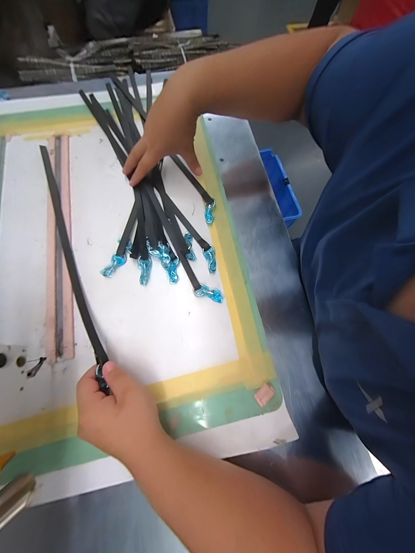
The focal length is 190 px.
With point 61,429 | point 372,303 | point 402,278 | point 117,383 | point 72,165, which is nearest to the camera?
point 402,278

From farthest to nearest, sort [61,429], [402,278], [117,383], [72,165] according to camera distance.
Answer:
[72,165]
[61,429]
[117,383]
[402,278]

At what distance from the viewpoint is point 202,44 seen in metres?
0.761

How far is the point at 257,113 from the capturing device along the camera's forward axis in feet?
1.100

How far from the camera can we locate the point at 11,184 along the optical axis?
14.87 inches

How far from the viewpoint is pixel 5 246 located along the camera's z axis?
0.343m

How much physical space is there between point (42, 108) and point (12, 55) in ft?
4.305

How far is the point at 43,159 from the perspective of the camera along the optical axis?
39.0 centimetres

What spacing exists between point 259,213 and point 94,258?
33.2 cm

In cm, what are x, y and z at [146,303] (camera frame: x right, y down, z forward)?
(-10.8, 4.8, 32.8)

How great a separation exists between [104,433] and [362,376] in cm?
30.5

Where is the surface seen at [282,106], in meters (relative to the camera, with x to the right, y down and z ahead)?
(0.133, -0.303, 0.329)

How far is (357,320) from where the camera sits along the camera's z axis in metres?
0.212

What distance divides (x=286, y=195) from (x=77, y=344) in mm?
1165

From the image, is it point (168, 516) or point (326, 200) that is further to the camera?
point (326, 200)

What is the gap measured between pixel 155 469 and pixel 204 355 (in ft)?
0.473

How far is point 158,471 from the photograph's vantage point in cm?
22.2

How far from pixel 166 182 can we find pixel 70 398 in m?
0.418

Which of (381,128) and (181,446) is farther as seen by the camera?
(181,446)

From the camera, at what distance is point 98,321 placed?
314mm

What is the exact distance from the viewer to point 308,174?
47.46 inches

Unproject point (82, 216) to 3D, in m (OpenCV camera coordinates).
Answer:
(-0.246, -0.119, 0.366)
